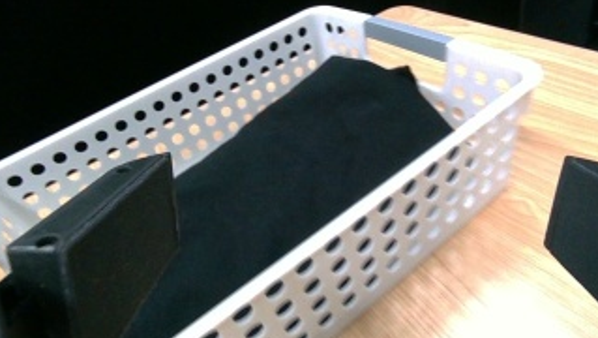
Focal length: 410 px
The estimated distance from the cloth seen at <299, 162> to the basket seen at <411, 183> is 0.091 m.
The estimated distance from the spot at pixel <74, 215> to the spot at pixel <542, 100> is 0.338 m.
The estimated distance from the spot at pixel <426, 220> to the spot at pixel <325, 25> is 0.205 m.
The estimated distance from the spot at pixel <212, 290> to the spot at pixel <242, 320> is 0.059 m.
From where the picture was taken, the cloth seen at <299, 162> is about 0.261 m away.
